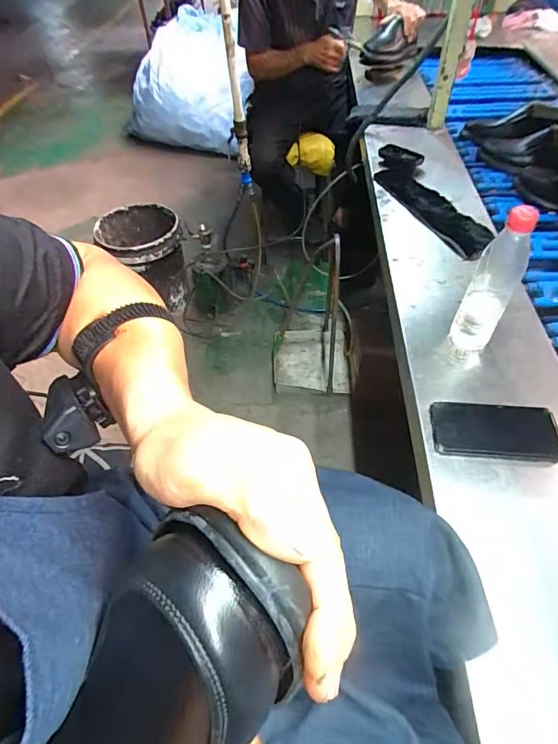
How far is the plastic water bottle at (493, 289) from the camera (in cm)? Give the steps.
Opposite edges: (532, 206), (459, 354)
Actual span ~ 23.1 cm
Apparent span = sqrt((532 - 459)**2 + (354 - 206)**2) = 165 px
Focal length ~ 420 px
Distance from the camera = focal length * actual span / apparent span = 420 * 23.1 / 165 = 58.8 cm
